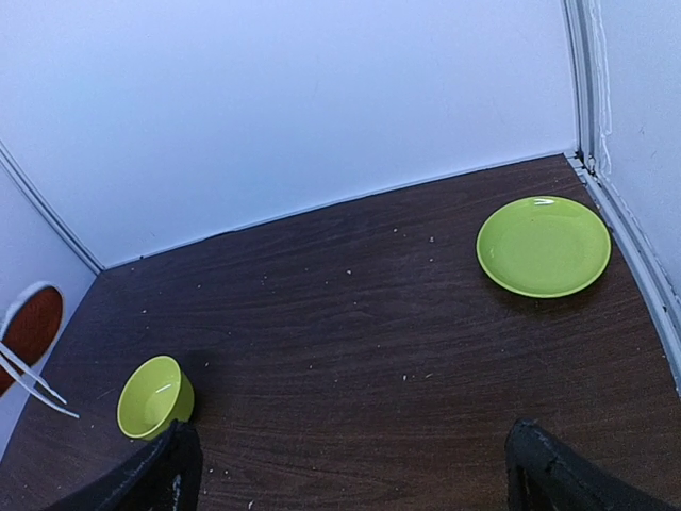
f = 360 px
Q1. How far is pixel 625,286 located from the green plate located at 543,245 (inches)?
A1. 4.0 inches.

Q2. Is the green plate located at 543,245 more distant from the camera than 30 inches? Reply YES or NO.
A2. NO.

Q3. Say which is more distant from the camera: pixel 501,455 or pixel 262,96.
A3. Pixel 262,96.

